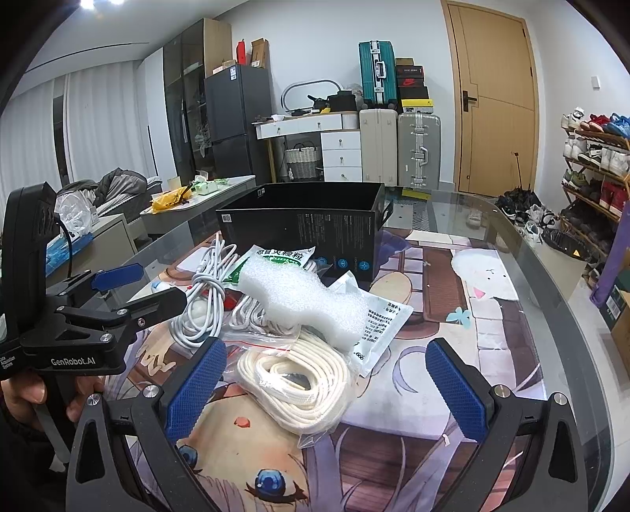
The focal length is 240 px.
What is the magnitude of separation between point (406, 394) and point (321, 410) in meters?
0.060

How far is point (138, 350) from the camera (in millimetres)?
170

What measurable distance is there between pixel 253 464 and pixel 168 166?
3498 millimetres

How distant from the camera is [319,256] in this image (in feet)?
0.796

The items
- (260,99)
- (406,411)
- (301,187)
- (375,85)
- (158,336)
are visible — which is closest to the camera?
(406,411)

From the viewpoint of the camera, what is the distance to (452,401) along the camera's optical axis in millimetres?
75

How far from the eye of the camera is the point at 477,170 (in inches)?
75.25

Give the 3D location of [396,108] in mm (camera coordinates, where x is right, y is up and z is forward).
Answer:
(569, 1343, 1583)

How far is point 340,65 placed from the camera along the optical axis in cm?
169.8

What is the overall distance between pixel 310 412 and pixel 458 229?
371 millimetres

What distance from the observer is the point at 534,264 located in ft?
0.831

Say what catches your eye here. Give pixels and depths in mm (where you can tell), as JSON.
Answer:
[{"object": "white foam block", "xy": [303, 295], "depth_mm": 156}, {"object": "white printed sachet", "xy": [378, 327], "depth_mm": 175}, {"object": "bagged white rope coil", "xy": [303, 378]}, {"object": "anime-print mat", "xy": [433, 307], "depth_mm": 203}, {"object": "coiled white cable", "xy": [205, 299]}, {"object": "open black box", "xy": [303, 221], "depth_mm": 226}]

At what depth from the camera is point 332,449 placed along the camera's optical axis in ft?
0.363

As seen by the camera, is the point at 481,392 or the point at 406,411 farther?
the point at 406,411

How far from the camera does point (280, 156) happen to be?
228.1 centimetres

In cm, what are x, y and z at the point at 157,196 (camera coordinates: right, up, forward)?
(-102.5, 46.2, 114.1)

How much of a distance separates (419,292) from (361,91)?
2157 millimetres
